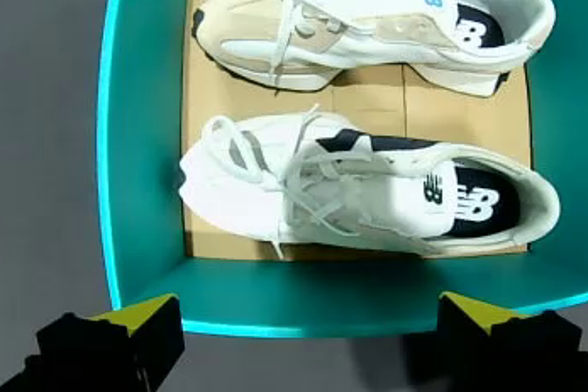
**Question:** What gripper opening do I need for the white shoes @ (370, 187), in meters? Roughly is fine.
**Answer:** 0.08 meters

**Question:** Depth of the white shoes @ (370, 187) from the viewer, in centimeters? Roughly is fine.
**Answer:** 23 centimeters

